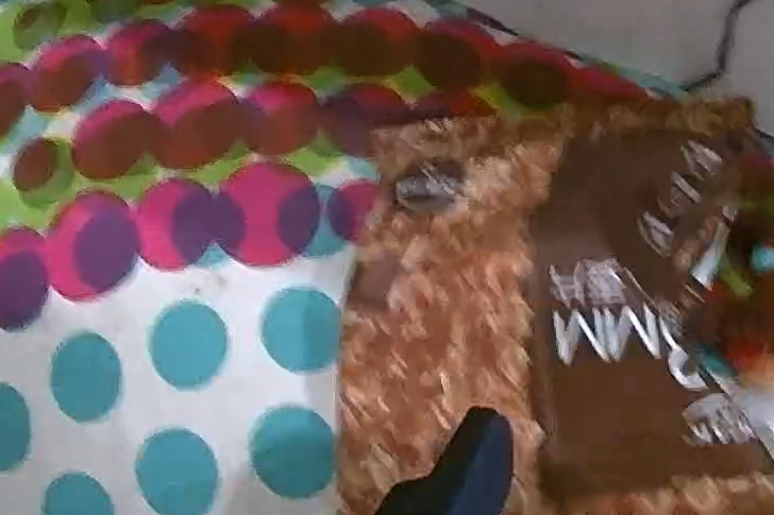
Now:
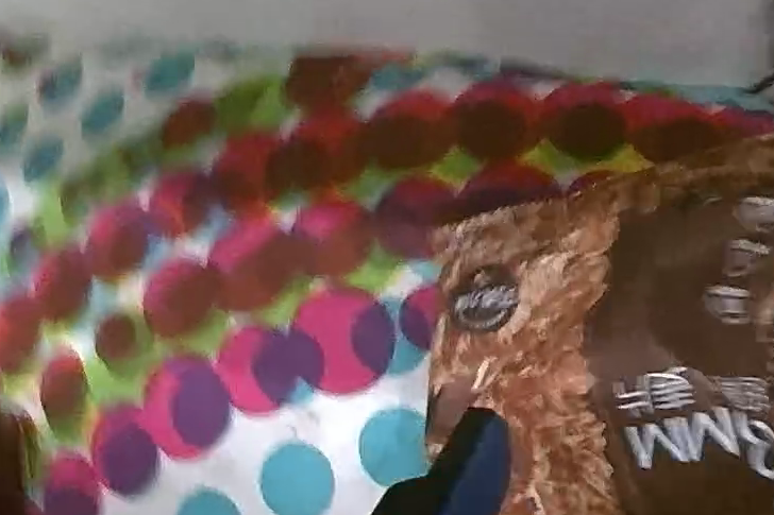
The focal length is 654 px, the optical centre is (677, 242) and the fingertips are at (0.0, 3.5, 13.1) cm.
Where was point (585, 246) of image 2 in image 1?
[530, 160]
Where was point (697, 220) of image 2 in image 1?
[641, 151]
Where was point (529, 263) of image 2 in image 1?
[477, 160]
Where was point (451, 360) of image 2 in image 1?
[383, 234]
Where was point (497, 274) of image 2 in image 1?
[443, 166]
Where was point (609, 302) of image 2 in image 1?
[548, 209]
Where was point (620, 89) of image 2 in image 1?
[569, 58]
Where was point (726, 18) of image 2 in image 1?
[685, 9]
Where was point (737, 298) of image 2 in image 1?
[663, 234]
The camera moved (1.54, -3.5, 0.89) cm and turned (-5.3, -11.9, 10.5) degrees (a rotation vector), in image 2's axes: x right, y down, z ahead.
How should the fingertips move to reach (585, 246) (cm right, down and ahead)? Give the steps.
In image 1: (530, 160)
Lens distortion: small
Without the rotation = (530, 160) rotated by (5.3, 11.9, -10.5) degrees = (649, 117)
Parallax in y = 117 − 246 = -129 px
Pixels from centre = 117 − 242 = -125 px
Depth = (focal length × move down − pixels from centre × move ahead) ÷ parallax = (654 × (-3.5) − (-125) × 0.89) ÷ (-129) = (-2289 − (-111.25)) ÷ (-129) = -2177.75 ÷ (-129) = 16.9 cm
Right of the camera = (x − centre x) × depth ÷ focal length = (585 − 677) × 16.9 ÷ 654 = -2.4 cm
Down from the camera = (y − centre y) × depth ÷ focal length = (246 − 242) × 16.9 ÷ 654 = 0.1 cm
From the fingertips = (right, down, depth) − fingertips = (-2.4, 0.1, 16.9) − (0.0, 3.5, 13.1) = (-2.4, -3.4, 3.8) cm
Would the fingertips close on that exact spot? no
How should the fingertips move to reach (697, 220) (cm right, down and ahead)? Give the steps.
In image 1: (641, 151)
Lens distortion: small
Without the rotation = (641, 151) rotated by (5.3, 11.9, -10.5) degrees = (755, 83)
Parallax in y = 83 − 220 = -137 px
Pixels from centre = 83 − 242 = -159 px
Depth = (focal length × move down − pixels from centre × move ahead) ÷ parallax = (654 × (-3.5) − (-159) × 0.89) ÷ (-137) = (-2289 − (-141.51)) ÷ (-137) = -2147.49 ÷ (-137) = 15.7 cm
Right of the camera = (x − centre x) × depth ÷ focal length = (697 − 677) × 15.7 ÷ 654 = 0.5 cm
Down from the camera = (y − centre y) × depth ÷ focal length = (220 − 242) × 15.7 ÷ 654 = -0.5 cm
From the fingertips = (right, down, depth) − fingertips = (0.5, -0.5, 15.7) − (0.0, 3.5, 13.1) = (0.5, -4.0, 2.6) cm
Would the fingertips close on that exact spot? no
